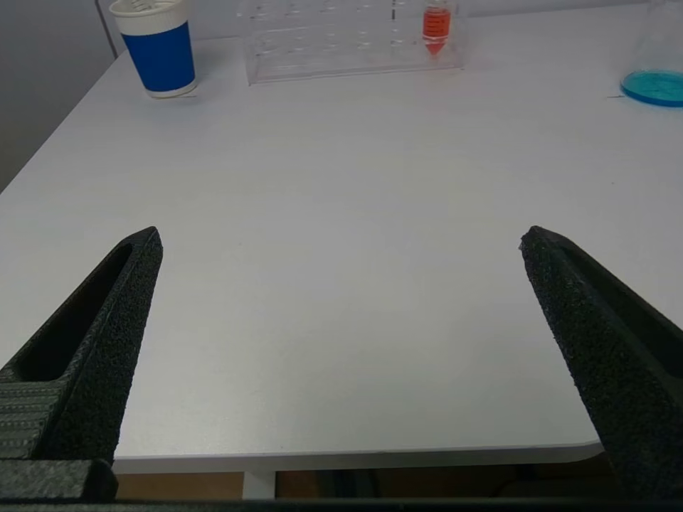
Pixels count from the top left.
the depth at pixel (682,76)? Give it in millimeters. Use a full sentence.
Along the camera's viewing axis, pixel (682,76) is 447 millimetres out.
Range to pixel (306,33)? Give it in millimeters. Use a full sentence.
Measured from the camera, pixel (306,33) is 546 millimetres away.
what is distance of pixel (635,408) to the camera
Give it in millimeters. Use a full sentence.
Measured from the camera, pixel (635,408) is 82 millimetres away.
